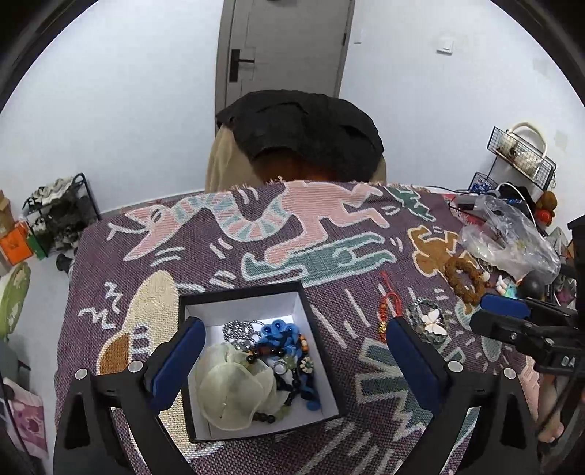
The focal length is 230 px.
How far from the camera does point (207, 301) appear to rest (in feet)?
0.578

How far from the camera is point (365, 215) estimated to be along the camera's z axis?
0.386m

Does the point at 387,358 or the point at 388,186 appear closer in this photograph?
the point at 387,358

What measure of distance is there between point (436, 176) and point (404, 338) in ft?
3.549

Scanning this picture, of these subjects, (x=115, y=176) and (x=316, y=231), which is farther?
(x=115, y=176)

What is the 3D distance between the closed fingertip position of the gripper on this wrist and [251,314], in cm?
8.8

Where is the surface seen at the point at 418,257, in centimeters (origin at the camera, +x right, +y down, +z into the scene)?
(19.9, 0.4, 32.1)

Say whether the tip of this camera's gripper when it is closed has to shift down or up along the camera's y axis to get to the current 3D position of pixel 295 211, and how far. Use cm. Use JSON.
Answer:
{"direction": "up", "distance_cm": 10.3}

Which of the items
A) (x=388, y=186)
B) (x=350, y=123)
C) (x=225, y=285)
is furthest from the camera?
(x=350, y=123)

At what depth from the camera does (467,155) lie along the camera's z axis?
2.207 ft

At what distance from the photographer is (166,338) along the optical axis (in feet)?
0.621

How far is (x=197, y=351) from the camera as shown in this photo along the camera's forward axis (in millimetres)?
96

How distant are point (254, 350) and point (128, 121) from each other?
62.08 inches

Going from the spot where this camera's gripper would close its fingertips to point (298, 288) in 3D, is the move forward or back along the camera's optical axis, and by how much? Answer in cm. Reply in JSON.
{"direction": "forward", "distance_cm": 5.9}

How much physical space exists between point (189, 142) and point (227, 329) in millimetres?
1488

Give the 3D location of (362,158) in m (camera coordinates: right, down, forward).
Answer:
(0.194, -0.272, 0.576)

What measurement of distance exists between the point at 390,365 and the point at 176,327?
22.4cm

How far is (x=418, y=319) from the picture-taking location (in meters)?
0.240

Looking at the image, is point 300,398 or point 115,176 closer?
point 300,398

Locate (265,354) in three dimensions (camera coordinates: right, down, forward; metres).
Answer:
(-0.025, 0.090, 0.185)

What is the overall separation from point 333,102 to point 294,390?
707 mm

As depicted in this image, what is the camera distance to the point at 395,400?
6.68 inches

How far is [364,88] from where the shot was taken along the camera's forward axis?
1.109 meters

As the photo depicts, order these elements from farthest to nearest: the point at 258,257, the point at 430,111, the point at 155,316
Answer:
the point at 430,111, the point at 258,257, the point at 155,316

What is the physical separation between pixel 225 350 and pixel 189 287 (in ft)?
0.324

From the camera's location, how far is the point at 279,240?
1.021 feet

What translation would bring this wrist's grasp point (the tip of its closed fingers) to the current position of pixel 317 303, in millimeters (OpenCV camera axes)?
(26, 20, 115)
